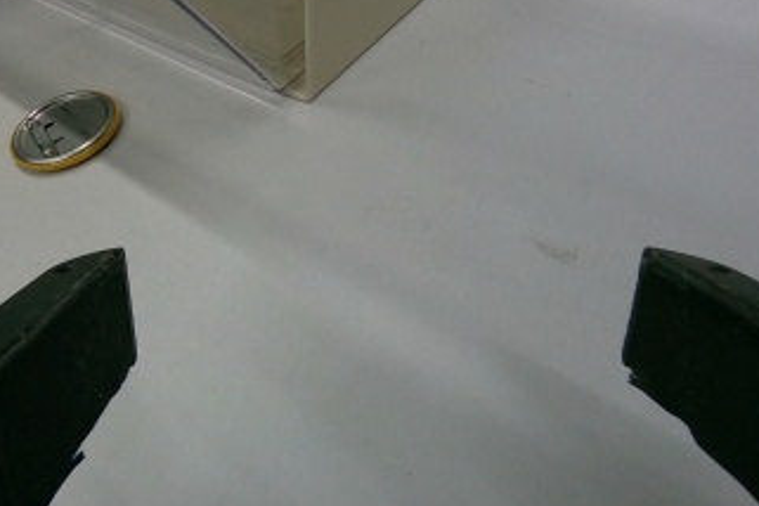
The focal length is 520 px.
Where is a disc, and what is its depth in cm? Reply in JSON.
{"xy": [67, 128], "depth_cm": 19.8}
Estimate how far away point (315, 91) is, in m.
0.19
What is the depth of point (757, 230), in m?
0.14
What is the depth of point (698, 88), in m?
0.17
